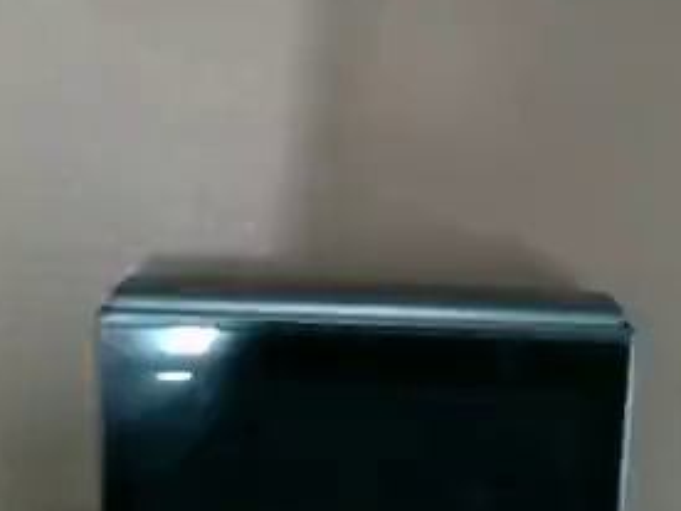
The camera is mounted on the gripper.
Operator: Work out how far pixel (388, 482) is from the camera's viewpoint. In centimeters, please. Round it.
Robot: 13 centimeters
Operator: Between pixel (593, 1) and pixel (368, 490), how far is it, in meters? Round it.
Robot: 0.07 meters
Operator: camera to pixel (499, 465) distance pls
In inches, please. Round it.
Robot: 5 inches
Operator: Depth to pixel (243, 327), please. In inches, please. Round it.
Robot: 5 inches
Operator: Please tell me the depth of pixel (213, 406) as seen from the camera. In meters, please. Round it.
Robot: 0.13 meters
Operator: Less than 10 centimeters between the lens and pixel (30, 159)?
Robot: no
